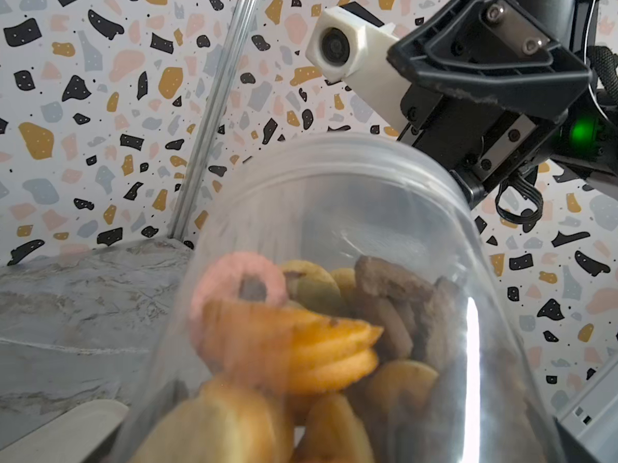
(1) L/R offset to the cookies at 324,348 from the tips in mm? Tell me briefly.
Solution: I'd say 3 mm left.
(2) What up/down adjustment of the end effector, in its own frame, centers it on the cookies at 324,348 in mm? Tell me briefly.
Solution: Nudge it 45 mm up.
